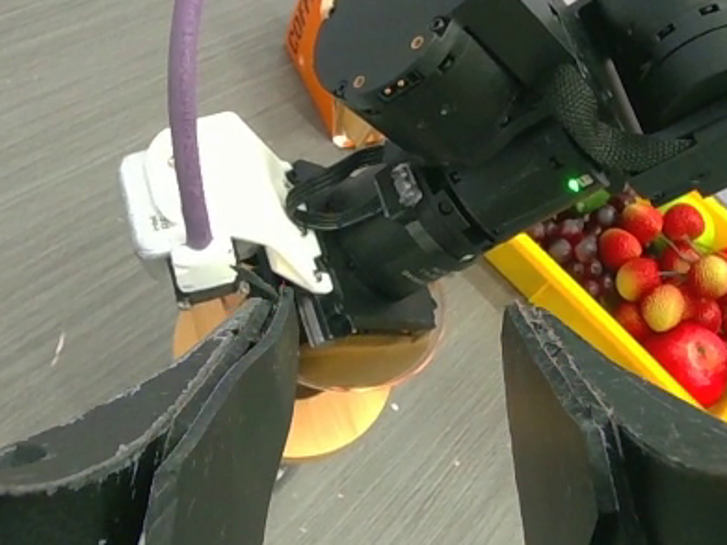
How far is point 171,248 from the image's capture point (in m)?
0.238

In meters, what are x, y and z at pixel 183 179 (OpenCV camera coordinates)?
(-0.052, -0.027, 0.213)

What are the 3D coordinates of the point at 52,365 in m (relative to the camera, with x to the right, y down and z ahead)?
(-0.203, 0.060, 0.497)

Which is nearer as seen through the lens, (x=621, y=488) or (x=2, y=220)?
(x=621, y=488)

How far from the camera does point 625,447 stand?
74mm

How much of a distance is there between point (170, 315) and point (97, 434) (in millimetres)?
472

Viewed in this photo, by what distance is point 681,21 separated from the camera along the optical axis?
0.222m

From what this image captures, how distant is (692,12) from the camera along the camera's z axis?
222 millimetres

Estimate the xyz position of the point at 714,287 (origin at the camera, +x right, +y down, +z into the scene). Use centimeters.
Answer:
(29.5, 1.3, 59.4)

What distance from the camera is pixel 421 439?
0.553 metres

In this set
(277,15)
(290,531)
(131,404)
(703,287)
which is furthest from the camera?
(277,15)

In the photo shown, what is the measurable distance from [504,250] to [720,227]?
0.823 ft

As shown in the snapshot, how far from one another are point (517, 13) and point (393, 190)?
0.310 ft

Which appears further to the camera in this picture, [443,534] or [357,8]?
[443,534]

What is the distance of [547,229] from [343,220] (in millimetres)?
380

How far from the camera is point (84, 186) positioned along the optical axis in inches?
22.56

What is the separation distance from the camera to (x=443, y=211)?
27.6cm

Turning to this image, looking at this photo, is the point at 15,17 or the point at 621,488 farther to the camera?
the point at 15,17

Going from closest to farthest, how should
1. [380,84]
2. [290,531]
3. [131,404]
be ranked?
[131,404] < [380,84] < [290,531]

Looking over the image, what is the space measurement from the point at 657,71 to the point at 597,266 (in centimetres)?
42.7

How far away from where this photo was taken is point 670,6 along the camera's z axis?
0.743 feet

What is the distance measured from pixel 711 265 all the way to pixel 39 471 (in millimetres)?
621

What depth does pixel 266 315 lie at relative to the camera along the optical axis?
13.8 centimetres
